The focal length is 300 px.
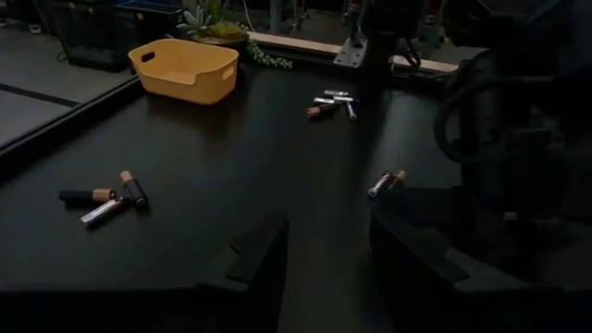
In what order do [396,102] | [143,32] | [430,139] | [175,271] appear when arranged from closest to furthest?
1. [175,271]
2. [430,139]
3. [396,102]
4. [143,32]

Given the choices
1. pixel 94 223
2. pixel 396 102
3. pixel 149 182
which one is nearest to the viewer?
pixel 94 223

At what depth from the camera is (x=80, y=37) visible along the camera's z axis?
2.278m

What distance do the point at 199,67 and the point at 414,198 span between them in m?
0.427

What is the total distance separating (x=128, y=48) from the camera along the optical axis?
228.7cm

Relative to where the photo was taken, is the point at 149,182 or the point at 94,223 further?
the point at 149,182

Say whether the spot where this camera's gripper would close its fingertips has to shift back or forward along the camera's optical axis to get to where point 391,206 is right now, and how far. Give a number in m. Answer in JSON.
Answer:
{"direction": "forward", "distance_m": 0.122}

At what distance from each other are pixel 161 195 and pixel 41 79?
268.8cm

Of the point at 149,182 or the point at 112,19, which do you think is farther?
the point at 112,19

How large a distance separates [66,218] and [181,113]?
20.9 cm

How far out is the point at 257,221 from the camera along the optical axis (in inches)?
11.59

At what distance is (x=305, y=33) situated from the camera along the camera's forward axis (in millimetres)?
3006

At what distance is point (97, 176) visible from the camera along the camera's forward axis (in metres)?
0.329

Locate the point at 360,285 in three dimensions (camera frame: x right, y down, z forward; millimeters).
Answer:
(52, 97, 249)

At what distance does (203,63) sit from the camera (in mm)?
503

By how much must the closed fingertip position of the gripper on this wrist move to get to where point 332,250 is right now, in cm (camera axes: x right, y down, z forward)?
(2.1, 5.5, 16.4)

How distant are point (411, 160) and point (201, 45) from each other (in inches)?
14.82

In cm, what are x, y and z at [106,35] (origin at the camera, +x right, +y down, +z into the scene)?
(-143.1, -99.9, 221.9)

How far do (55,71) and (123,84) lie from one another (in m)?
2.543

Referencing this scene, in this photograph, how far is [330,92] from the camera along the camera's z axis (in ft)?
1.655

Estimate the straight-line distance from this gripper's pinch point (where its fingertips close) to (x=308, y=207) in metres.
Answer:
0.204

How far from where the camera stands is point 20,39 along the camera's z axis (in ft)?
8.965

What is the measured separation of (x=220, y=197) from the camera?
1.036 ft

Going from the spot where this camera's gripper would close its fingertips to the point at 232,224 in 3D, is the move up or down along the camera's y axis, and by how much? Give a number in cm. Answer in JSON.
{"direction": "down", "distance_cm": 3.4}

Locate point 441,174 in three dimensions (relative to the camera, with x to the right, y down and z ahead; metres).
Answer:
(0.177, 0.007, 0.368)

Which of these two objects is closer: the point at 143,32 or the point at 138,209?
the point at 138,209

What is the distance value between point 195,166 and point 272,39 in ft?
1.523
